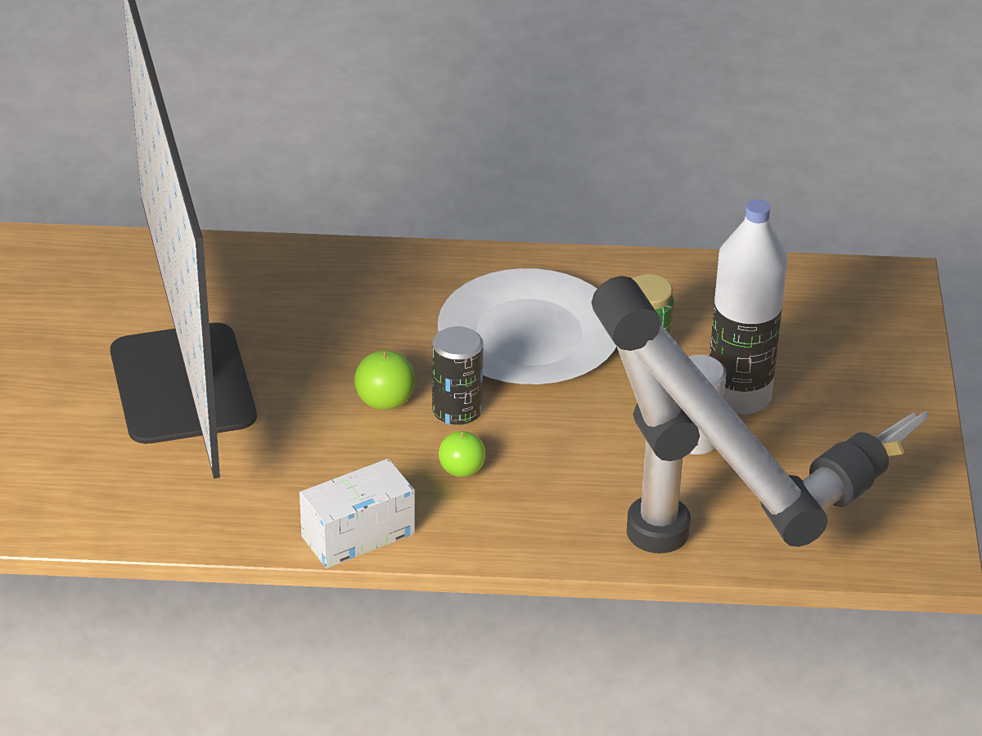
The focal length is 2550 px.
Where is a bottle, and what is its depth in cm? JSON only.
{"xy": [749, 309], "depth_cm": 327.6}
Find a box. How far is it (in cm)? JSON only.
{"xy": [357, 513], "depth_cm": 312.6}
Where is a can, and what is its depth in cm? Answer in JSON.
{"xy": [457, 375], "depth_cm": 330.3}
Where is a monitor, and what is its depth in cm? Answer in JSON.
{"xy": [180, 256], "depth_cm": 311.7}
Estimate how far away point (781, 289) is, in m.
3.28
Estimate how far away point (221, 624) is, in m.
4.11
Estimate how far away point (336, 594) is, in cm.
416.2
